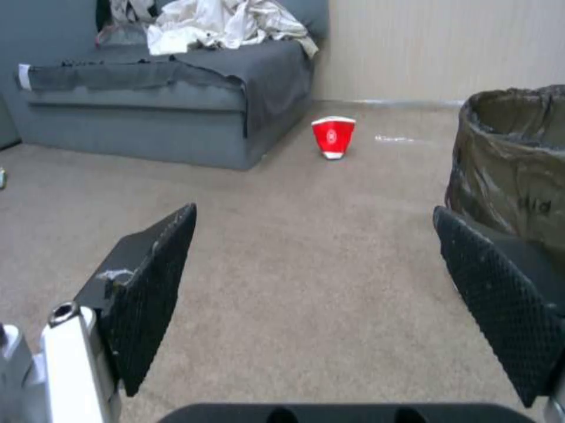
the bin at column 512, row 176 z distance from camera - 40.0cm
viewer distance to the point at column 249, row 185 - 92.0cm
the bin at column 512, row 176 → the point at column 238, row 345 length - 44.4cm
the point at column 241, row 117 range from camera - 91.4cm
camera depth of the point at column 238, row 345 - 46.8cm
